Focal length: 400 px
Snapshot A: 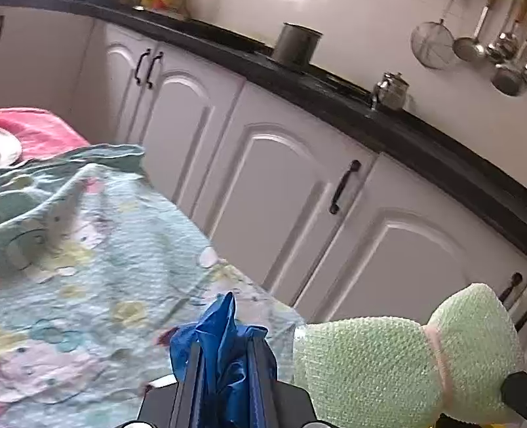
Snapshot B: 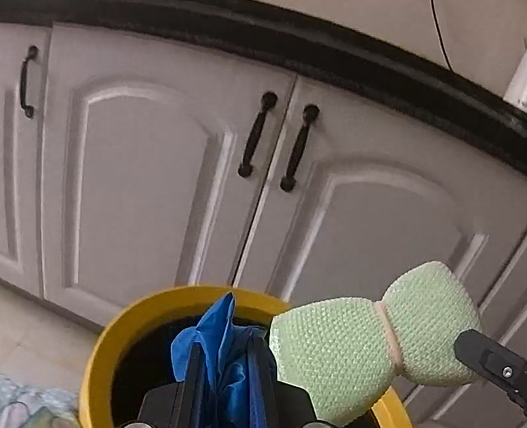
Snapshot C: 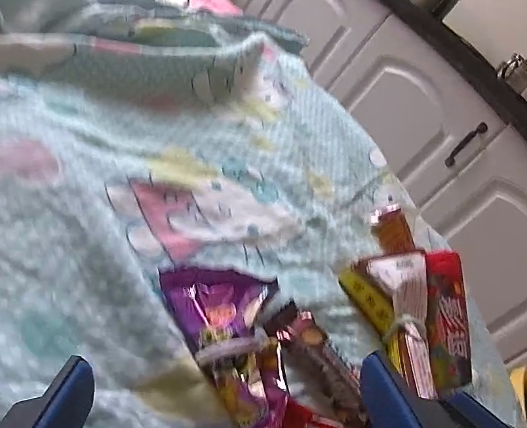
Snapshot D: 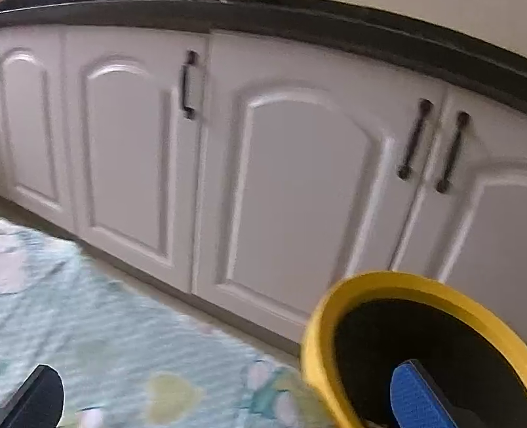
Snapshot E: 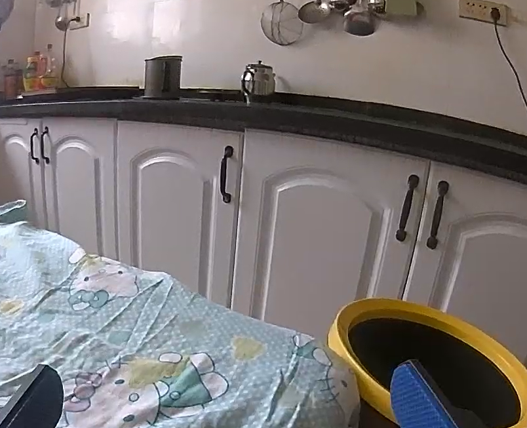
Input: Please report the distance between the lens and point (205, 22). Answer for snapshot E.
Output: Roughly 145.2cm
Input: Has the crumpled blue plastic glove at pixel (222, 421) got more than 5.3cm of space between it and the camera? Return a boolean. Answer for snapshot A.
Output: True
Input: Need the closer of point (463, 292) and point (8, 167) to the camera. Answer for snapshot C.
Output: Point (8, 167)
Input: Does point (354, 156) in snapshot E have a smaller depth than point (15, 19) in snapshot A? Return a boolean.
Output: True
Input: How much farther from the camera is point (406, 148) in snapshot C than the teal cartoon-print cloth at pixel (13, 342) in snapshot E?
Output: 60.1cm
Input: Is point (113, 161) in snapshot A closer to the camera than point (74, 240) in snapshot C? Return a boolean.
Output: False
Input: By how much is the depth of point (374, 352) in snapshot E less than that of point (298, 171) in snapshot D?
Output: 17.7cm
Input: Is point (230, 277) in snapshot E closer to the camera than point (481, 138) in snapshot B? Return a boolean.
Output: False
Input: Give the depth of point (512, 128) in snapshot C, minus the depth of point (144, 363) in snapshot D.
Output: 48.2cm
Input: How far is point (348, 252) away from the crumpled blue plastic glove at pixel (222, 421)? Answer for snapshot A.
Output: Roughly 78.0cm
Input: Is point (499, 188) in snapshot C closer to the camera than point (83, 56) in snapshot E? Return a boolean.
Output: True
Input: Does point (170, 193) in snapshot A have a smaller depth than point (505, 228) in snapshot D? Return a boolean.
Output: False
